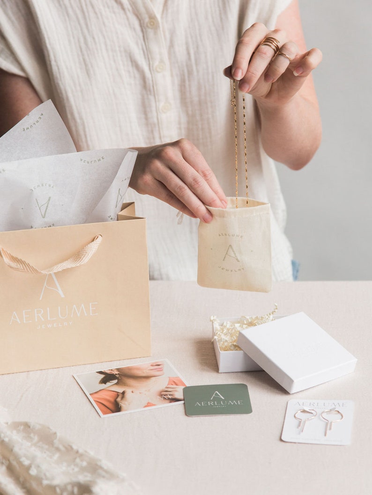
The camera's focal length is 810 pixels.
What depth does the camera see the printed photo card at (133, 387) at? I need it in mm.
About 782 millimetres.
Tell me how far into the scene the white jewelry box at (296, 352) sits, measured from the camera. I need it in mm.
The camera is 780 millimetres from the white jewelry box at (296, 352).
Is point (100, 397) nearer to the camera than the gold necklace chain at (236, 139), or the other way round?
Should be point (100, 397).
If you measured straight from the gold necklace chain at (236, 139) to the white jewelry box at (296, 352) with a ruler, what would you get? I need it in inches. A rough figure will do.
I'd say 11 inches.
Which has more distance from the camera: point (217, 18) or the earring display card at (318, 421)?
I think point (217, 18).
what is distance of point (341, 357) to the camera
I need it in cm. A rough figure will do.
It's about 78 centimetres away.
